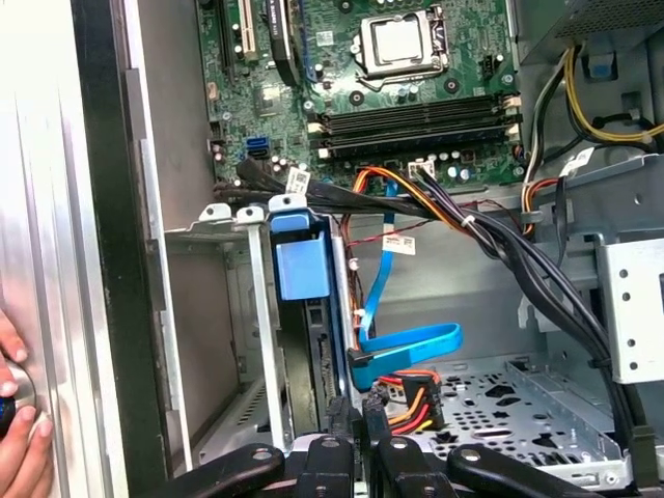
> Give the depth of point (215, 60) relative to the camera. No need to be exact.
33 cm
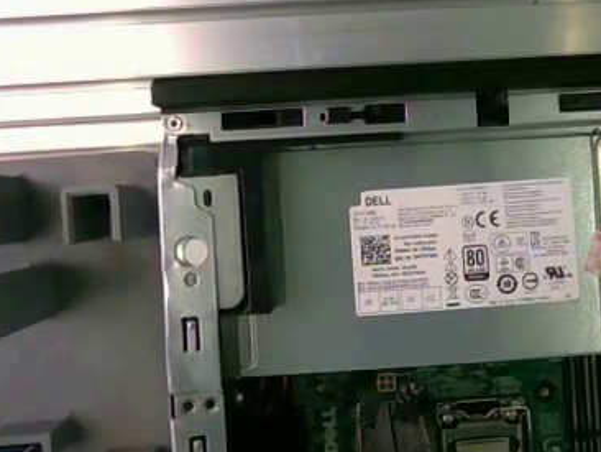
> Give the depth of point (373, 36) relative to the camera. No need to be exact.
37 cm
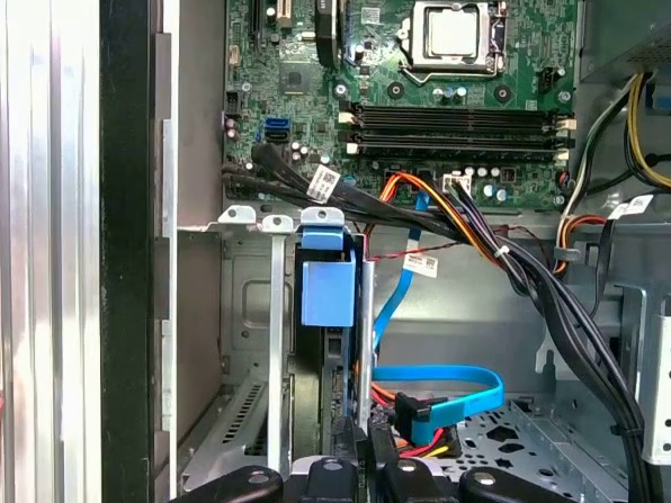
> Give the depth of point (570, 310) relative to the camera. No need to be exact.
24 cm
